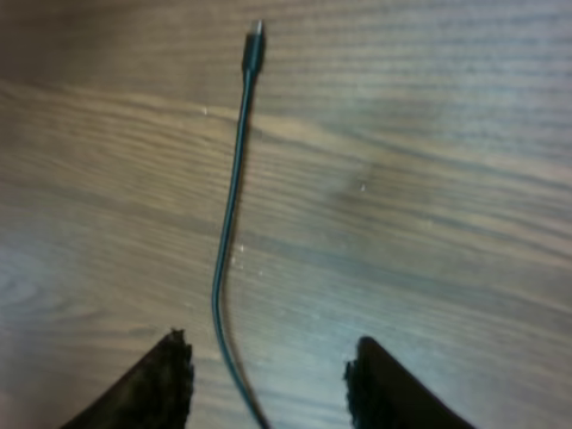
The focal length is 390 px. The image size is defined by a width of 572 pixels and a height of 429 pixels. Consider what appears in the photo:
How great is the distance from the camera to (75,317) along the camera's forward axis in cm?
30.8

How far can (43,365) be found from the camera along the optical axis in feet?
1.087

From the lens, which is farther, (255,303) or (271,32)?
(255,303)

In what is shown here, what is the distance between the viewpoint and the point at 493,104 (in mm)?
190

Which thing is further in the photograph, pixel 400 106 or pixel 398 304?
pixel 398 304

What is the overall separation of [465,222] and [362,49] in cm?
10.5

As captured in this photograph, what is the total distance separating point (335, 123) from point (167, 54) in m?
0.114

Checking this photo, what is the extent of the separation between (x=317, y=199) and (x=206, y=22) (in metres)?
0.123

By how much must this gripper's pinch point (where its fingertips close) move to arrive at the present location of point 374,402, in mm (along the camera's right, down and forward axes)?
(20, 3, -17)

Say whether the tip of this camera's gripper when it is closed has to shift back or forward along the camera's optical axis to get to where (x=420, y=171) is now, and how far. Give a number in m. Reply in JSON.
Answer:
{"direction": "forward", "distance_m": 0.111}

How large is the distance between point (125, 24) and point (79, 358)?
0.856 feet

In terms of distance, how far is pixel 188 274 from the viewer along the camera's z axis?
265 mm

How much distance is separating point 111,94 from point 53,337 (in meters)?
0.212

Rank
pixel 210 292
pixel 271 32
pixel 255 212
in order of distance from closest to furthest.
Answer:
1. pixel 271 32
2. pixel 255 212
3. pixel 210 292

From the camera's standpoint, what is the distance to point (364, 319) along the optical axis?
0.233 meters

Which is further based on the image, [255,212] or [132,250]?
[132,250]

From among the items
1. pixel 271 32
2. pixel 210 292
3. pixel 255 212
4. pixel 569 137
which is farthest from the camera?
pixel 210 292

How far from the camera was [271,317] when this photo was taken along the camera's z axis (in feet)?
0.826

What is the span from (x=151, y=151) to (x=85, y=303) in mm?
139

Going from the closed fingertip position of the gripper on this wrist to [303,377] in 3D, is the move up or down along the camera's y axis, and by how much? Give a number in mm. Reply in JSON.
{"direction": "down", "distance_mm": 72}

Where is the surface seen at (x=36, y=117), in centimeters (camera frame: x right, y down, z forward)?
(-18.4, -7.2, 27.8)

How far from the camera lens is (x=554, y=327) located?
0.202m

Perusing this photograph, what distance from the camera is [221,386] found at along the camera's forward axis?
0.907 ft

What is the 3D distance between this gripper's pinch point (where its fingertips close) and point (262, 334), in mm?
168

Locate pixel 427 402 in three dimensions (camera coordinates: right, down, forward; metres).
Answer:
(0.023, 0.030, 0.062)

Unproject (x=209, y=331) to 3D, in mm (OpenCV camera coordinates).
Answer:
(-54, 82, 270)

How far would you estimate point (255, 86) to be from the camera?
224 mm
